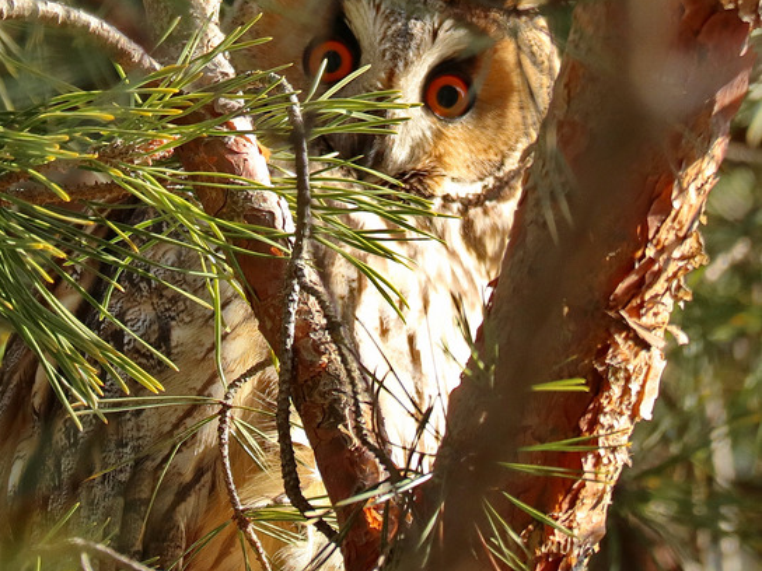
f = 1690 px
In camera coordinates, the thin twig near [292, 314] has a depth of 509 mm.
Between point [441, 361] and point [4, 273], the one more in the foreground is point [4, 273].
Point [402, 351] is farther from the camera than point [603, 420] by 183 mm.
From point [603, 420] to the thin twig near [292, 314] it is 102 mm.
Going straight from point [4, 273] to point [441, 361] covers 244 mm.
